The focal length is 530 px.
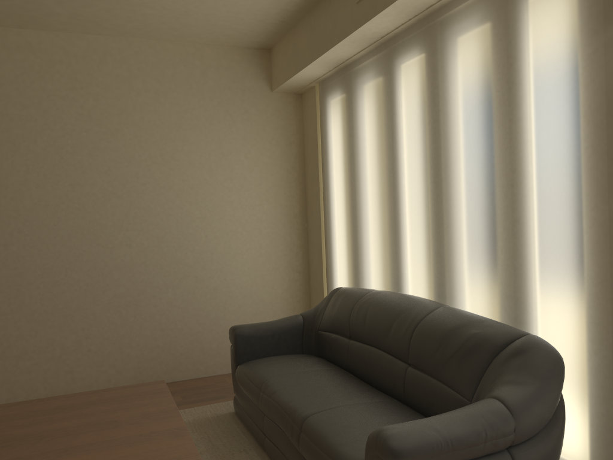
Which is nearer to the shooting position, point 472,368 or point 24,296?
point 472,368

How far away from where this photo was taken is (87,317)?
4.43 m

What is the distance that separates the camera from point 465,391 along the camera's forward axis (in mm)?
2343

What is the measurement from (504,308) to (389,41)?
195 cm

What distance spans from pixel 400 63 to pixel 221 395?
287 cm

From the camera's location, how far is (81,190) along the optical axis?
4405mm

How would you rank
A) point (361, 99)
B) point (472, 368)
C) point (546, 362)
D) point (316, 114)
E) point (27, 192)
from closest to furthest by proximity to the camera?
point (546, 362)
point (472, 368)
point (361, 99)
point (27, 192)
point (316, 114)

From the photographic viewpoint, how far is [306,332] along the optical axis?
3.93 metres

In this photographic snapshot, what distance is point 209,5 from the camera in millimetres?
3924

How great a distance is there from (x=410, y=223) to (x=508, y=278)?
0.91 m

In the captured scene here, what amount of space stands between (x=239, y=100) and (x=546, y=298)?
3.36 meters

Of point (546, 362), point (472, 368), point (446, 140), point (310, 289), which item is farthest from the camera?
point (310, 289)

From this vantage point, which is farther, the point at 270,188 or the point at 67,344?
the point at 270,188

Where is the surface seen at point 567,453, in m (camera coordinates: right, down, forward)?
(1.17, 1.00, 2.38)

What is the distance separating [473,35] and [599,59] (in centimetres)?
81

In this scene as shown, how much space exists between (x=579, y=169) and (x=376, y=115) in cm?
177

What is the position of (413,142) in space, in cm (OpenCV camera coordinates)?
(68, -55, 337)

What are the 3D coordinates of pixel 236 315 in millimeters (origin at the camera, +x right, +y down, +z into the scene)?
(-646, 795, 4914)

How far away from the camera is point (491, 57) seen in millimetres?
2697

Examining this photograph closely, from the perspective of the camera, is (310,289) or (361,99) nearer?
(361,99)

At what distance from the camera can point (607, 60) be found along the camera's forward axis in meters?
2.10

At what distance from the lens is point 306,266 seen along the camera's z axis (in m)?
5.17

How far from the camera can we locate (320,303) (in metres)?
4.03
